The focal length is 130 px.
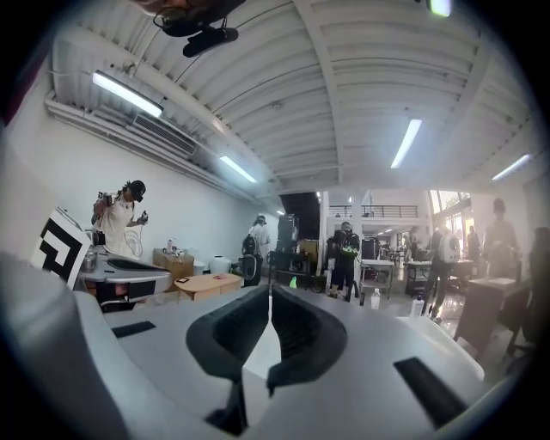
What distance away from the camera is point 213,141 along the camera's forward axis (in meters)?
2.107

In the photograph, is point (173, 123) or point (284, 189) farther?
point (284, 189)

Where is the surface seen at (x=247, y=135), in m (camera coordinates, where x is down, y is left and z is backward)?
(-1.502, 0.439, -1.986)

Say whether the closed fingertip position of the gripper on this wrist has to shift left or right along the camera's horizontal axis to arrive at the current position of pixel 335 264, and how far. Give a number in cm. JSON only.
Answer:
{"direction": "right", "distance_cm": 122.3}

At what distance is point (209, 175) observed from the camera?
9.106ft

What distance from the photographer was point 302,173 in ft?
10.319

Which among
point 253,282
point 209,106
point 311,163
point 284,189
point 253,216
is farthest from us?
point 253,216

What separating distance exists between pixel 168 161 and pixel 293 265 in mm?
3772

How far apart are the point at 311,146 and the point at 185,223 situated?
3.141 metres

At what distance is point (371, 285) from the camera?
7.655ft

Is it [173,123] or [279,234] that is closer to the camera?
[173,123]

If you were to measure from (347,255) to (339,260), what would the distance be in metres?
0.209

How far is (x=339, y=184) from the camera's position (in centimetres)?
313.5

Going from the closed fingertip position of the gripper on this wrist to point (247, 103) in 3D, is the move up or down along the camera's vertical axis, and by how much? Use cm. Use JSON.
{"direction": "up", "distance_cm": 164.5}

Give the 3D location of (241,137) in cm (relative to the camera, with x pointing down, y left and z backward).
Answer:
(-150.5, 57.0, -202.8)

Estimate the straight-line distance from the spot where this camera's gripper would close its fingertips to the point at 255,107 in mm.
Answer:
2112

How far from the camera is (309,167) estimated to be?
2.759 m

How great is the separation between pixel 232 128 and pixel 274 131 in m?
0.700

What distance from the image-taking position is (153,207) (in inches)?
80.67

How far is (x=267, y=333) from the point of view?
0.636m

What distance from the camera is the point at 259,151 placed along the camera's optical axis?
242.1 cm

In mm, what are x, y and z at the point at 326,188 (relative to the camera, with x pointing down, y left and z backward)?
(-907, -1461, -3326)

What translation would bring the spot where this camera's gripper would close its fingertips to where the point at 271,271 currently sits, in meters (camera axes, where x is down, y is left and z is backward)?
(1.199, 0.046, -3.017)

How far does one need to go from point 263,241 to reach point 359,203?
2604 mm

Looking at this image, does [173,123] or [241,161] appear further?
[241,161]

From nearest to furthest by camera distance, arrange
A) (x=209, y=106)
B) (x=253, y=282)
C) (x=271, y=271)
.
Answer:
1. (x=209, y=106)
2. (x=253, y=282)
3. (x=271, y=271)

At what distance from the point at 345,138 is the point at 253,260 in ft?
8.756
